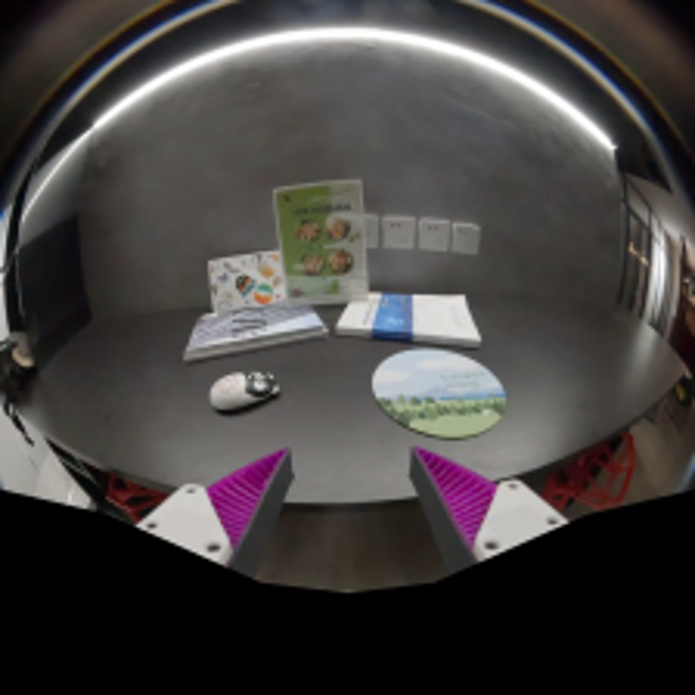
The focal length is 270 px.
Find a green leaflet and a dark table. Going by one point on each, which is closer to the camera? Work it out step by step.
Green leaflet: at (318, 228), depth ≈ 60.7 cm
Dark table: at (327, 435), depth ≈ 32.2 cm
Comparison: 32.2 < 60.7
Closer to the camera: dark table
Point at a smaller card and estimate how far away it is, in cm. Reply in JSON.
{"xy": [243, 277], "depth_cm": 68.6}
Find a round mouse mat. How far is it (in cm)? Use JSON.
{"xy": [442, 389], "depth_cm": 39.6}
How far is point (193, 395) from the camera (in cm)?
38.5
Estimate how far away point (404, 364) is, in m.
0.46
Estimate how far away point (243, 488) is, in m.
0.11
